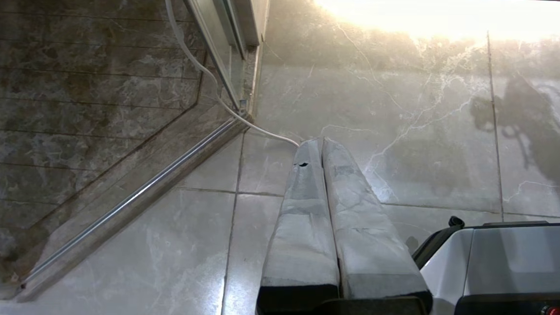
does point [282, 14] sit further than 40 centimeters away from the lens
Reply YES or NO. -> YES
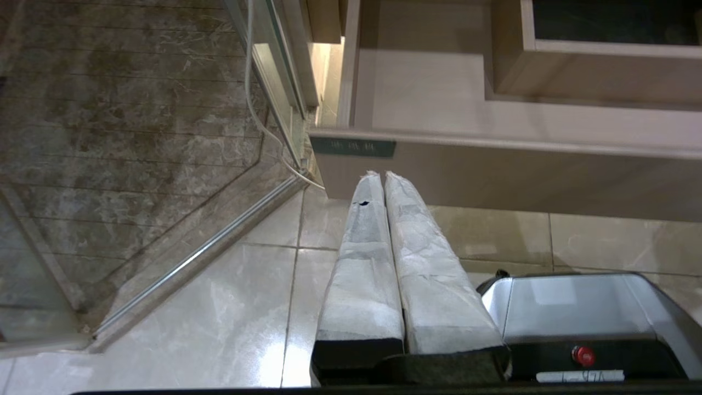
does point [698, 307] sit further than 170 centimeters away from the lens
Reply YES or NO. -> NO
